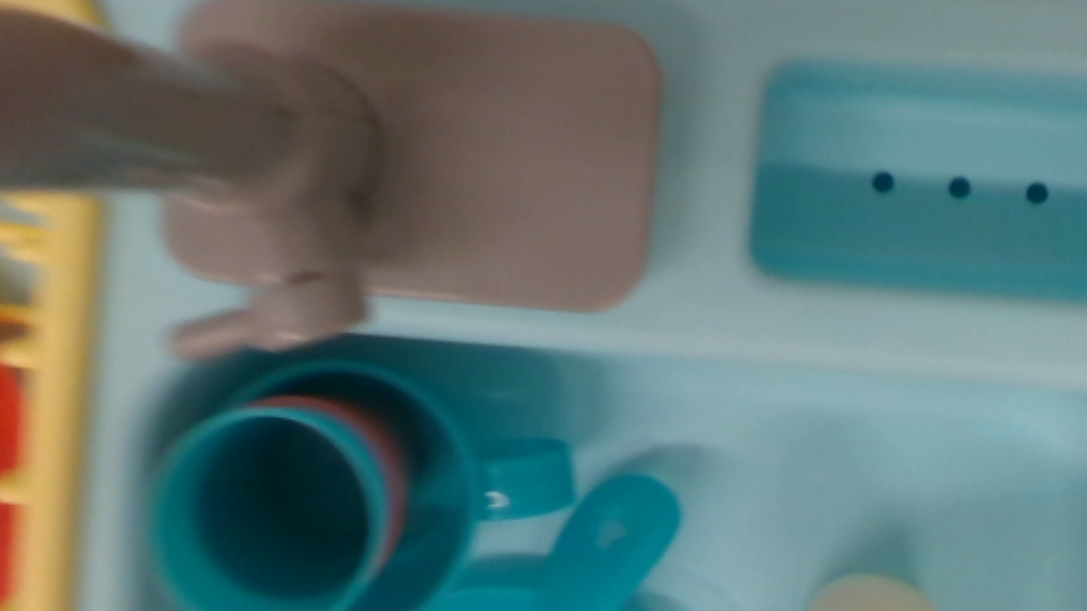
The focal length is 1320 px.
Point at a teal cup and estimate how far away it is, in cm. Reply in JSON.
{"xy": [272, 507], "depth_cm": 27.6}
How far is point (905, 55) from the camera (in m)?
0.236
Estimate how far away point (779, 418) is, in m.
0.301
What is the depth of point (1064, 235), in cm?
27.9
